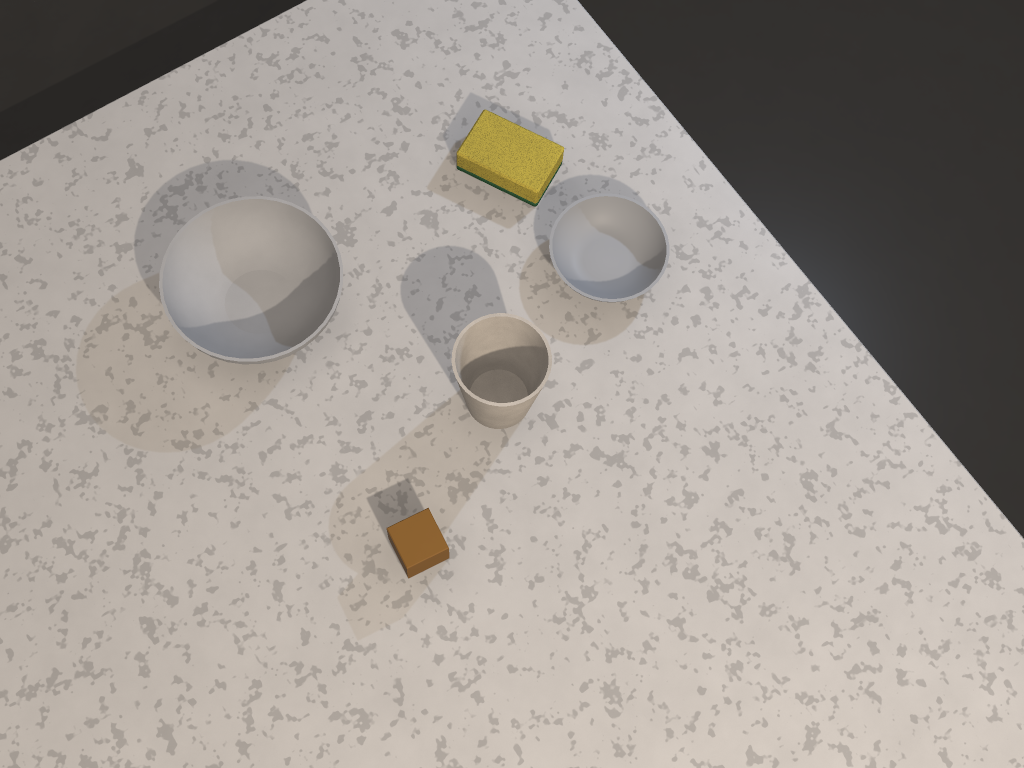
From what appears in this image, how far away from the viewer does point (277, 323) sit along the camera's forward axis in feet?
3.978

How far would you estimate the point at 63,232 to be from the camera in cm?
124.1

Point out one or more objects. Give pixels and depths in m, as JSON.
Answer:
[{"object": "bowl", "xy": [251, 279], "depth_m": 1.227}, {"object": "sponge", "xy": [509, 157], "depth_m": 1.255}]

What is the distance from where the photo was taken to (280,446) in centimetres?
117.5

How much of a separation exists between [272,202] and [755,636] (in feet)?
1.921

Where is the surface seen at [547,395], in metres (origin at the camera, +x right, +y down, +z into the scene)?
(0.033, 0.011, 1.202)

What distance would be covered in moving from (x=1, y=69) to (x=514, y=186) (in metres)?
0.536

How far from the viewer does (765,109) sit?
2.045 m

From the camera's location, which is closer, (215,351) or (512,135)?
(215,351)

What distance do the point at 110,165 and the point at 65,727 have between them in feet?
1.752

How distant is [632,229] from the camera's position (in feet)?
4.121

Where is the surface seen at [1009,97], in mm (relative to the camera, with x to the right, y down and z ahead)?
(793, -457, 2071)

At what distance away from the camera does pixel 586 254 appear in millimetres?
1251

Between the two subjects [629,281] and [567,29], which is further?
[567,29]

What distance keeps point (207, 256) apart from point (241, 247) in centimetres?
3.3

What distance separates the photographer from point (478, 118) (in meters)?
1.270

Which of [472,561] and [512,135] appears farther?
[512,135]

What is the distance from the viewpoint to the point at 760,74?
6.783 ft
